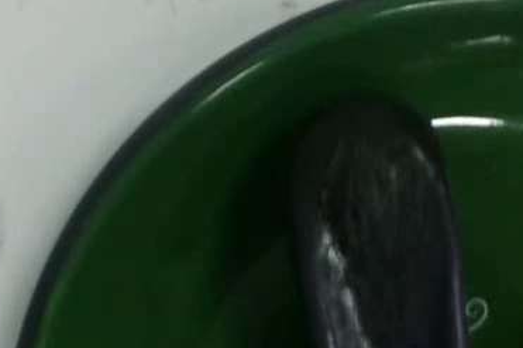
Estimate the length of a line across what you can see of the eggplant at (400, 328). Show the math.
Physical size ~ 3.4 cm
Edge pixels: (314, 340), (465, 320)
Size in pixels = sqrt((465 - 314)**2 + (340 - 320)**2) = 152 px
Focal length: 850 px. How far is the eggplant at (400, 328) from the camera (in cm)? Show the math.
Depth = focal length * physical size / size in pixels = 850 * 3.4 / 152 = 19.0 cm
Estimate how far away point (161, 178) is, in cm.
21.4
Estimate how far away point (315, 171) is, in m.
0.20
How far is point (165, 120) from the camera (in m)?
0.21
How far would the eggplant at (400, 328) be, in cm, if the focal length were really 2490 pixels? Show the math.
Depth = focal length * physical size / size in pixels = 2490 * 3.4 / 152 = 55.7 cm
